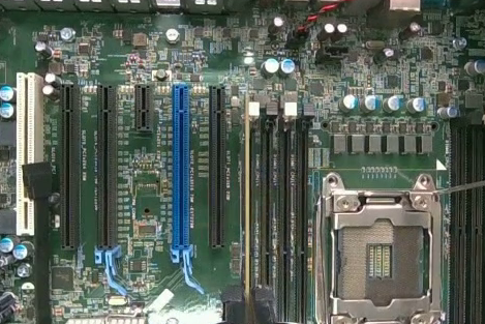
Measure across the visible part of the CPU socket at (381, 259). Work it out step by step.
Actual size ~ 7.6 cm
Edges: (314, 259), (441, 259)
Size in pixels = 441 - 314 = 127 px
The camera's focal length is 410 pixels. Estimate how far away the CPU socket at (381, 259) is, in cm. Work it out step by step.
Distance from the camera = focal length * actual size / size in pixels = 410 * 7.6 / 127 = 24.5 cm
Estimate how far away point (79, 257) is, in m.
0.23
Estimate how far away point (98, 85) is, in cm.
22.0
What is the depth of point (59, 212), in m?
0.23
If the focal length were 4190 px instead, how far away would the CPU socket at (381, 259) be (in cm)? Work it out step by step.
Distance from the camera = focal length * actual size / size in pixels = 4190 * 7.6 / 127 = 250.7 cm
